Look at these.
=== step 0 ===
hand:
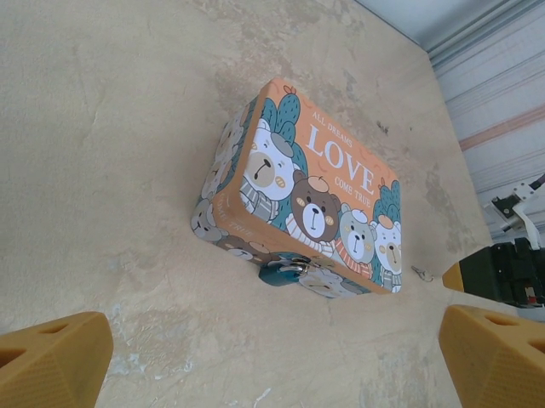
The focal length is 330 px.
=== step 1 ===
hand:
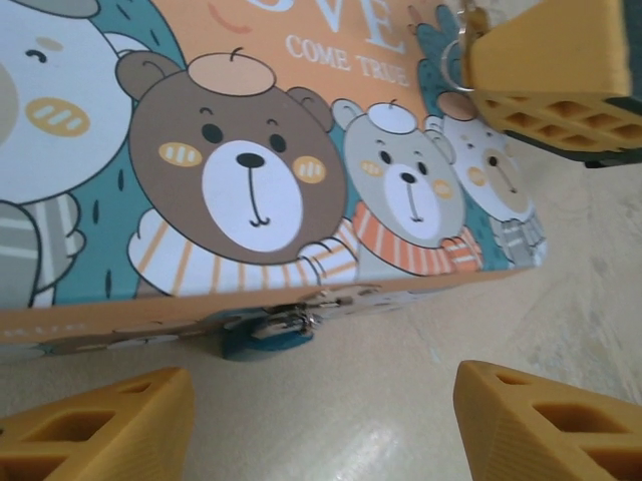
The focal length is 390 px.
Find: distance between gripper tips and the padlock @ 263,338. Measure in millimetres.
The Euclidean distance from the gripper fingertips to the padlock @ 263,338 is 30 mm.
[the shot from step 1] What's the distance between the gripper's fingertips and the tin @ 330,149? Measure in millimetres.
The distance separating the tin @ 330,149 from the fingertips is 57 mm.
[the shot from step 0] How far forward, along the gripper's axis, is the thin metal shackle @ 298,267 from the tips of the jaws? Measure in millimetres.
The forward distance from the fingertips along the gripper's axis to the thin metal shackle @ 298,267 is 145 mm.
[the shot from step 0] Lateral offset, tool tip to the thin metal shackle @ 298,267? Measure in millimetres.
Relative to the jaws, the side-to-side position of the thin metal shackle @ 298,267 is 21 mm to the right.
